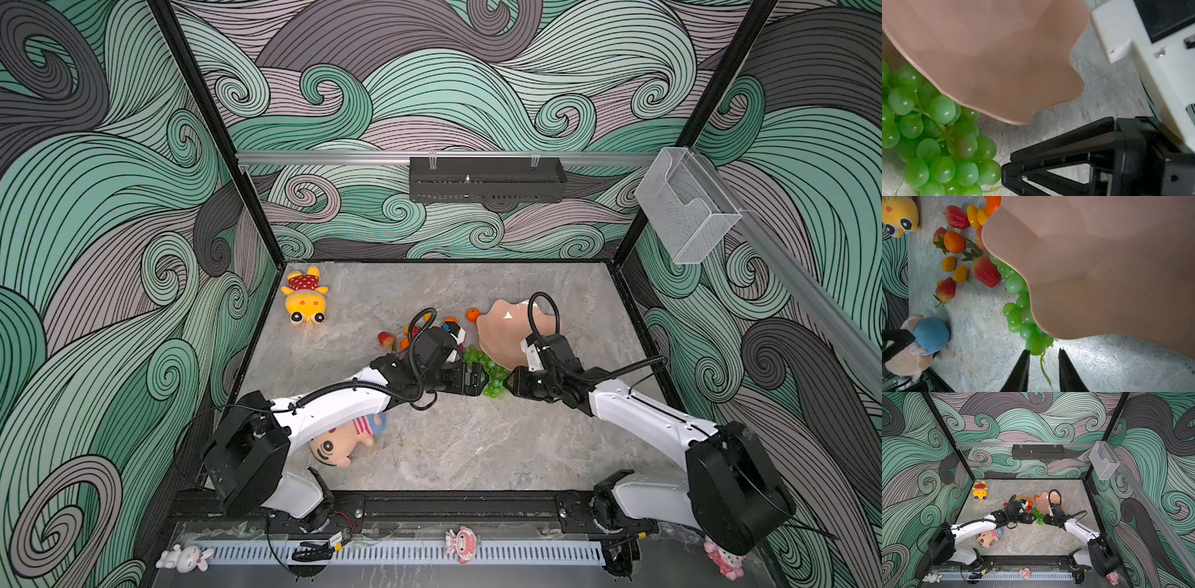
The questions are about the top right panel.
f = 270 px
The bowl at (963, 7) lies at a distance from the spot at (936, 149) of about 6 inches.
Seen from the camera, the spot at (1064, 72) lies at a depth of 12 inches.
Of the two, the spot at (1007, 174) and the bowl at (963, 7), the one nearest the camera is the spot at (1007, 174).
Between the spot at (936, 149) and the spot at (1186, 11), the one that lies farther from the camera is the spot at (936, 149).
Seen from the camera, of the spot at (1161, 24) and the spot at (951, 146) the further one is the spot at (951, 146).
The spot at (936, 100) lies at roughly 7 inches from the camera.
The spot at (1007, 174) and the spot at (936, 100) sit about 3 inches from each other.
